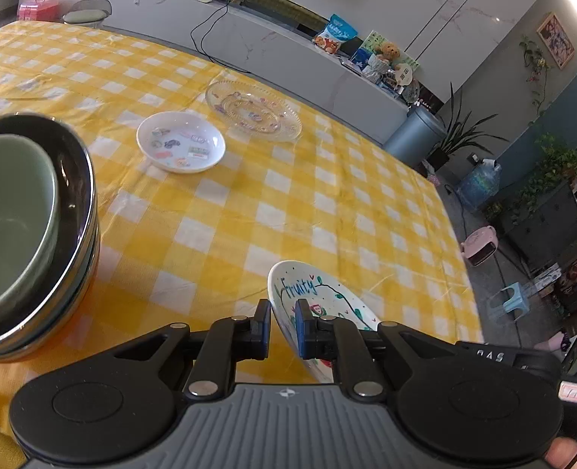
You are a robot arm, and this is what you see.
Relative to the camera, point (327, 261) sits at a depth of 290 mm.
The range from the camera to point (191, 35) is 1275 mm.
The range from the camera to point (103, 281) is 169 mm.
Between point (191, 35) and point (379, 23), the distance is 1153 mm.
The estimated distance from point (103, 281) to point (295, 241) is 184 mm.
